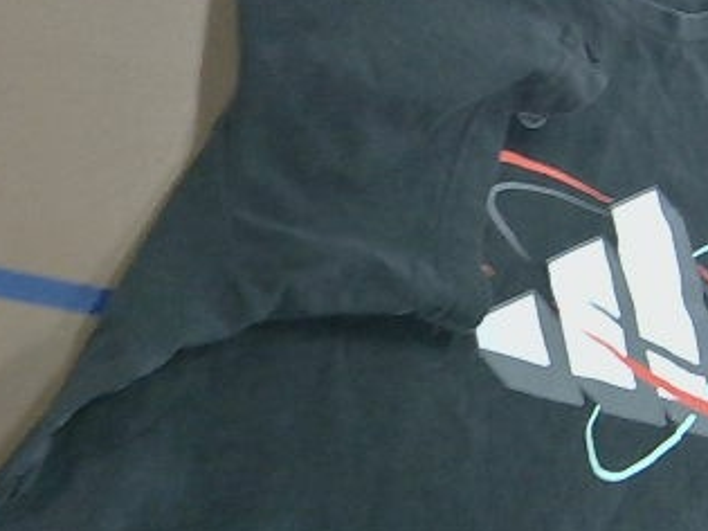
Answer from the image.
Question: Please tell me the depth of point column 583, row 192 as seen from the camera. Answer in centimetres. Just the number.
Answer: 48.2

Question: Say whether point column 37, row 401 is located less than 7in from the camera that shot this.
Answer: No.

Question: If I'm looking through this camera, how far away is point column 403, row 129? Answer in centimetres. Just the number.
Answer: 42.7

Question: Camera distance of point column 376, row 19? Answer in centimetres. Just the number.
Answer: 42.9

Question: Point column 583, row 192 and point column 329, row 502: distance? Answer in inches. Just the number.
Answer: 7.6

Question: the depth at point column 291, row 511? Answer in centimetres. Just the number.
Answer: 37.1

